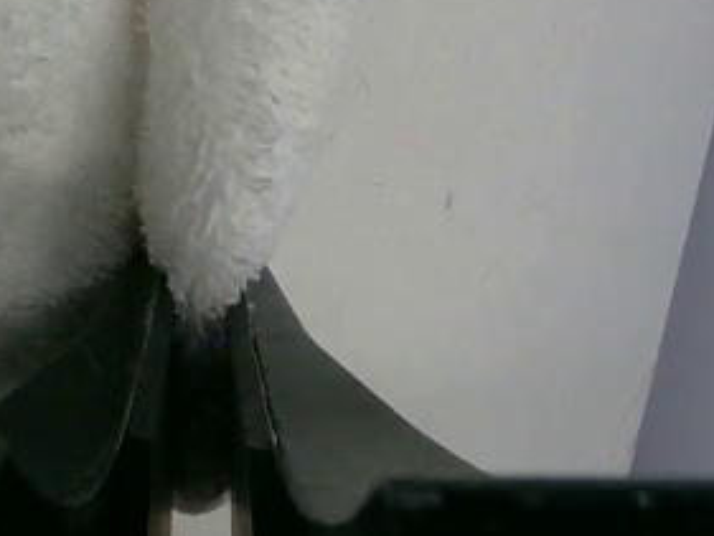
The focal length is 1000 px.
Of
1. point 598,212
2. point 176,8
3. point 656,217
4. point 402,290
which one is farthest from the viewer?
point 656,217

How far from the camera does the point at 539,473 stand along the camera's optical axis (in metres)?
0.036

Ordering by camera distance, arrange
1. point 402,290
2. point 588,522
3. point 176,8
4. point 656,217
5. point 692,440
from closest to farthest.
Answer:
point 588,522 < point 176,8 < point 402,290 < point 656,217 < point 692,440

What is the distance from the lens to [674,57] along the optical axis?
0.449m

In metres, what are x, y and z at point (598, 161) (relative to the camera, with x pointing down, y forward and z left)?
(-0.041, 0.387, -0.089)

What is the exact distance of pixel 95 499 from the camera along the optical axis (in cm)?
6.2

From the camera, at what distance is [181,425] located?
132mm

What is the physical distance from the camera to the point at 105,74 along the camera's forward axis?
151 millimetres

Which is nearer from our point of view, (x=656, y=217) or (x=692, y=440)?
(x=656, y=217)

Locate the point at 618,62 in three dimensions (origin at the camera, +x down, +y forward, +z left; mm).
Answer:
(-77, 382, -96)

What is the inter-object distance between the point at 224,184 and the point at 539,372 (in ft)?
0.864

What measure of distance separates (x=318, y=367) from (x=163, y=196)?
0.053 meters

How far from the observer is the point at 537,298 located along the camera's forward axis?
0.361 metres

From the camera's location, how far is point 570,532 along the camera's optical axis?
1.37 inches

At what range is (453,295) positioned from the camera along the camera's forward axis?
29.6 centimetres

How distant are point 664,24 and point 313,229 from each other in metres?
0.265

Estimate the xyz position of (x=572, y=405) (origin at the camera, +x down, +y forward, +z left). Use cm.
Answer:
(5.5, 43.2, -8.6)

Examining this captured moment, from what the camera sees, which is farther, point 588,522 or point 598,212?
point 598,212

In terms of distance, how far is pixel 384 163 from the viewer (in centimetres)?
24.0

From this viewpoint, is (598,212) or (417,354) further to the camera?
(598,212)

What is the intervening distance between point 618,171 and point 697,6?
107 mm

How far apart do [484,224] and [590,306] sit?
13.4cm
